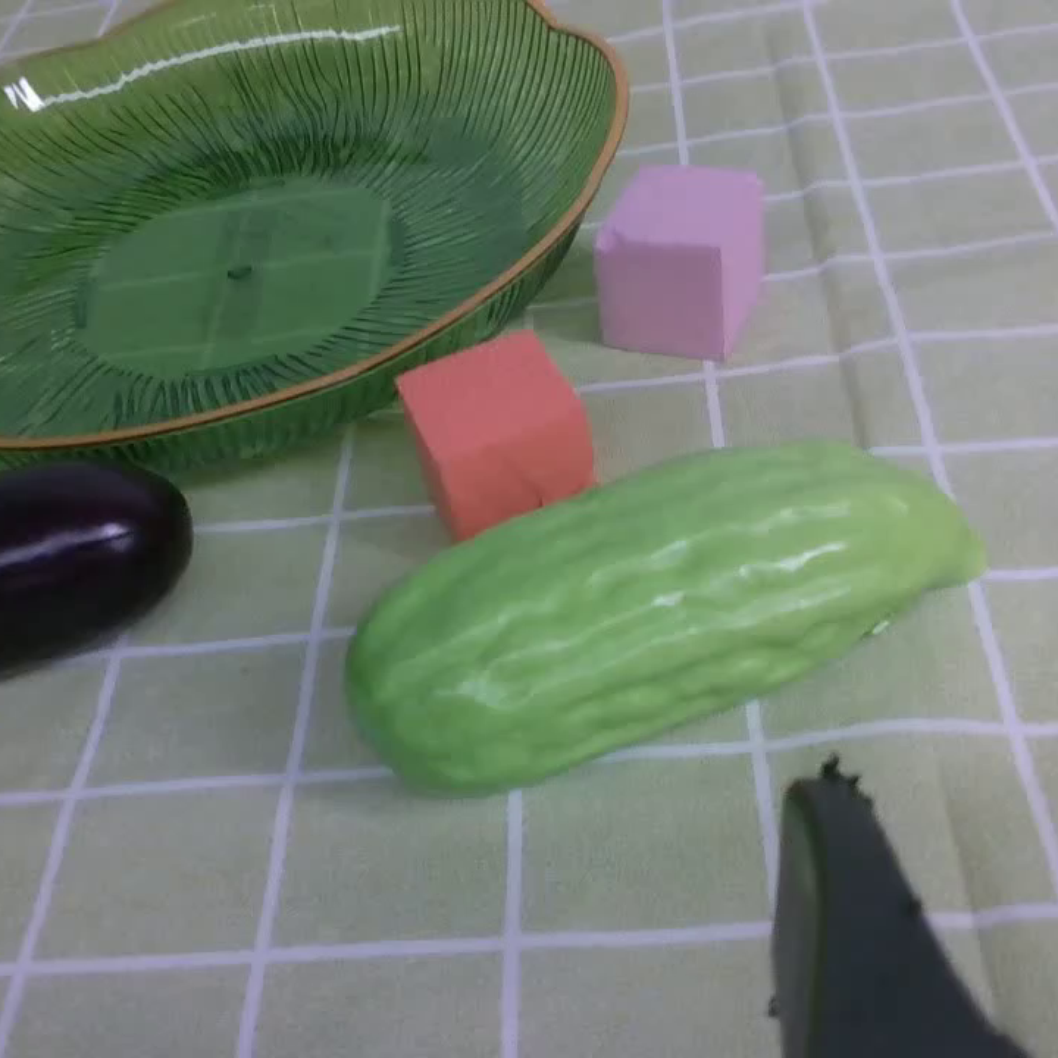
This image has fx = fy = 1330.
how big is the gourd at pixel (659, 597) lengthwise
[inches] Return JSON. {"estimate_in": 4.7}
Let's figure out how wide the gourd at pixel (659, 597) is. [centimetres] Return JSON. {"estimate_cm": 4.7}
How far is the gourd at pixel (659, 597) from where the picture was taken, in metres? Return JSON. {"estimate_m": 0.235}
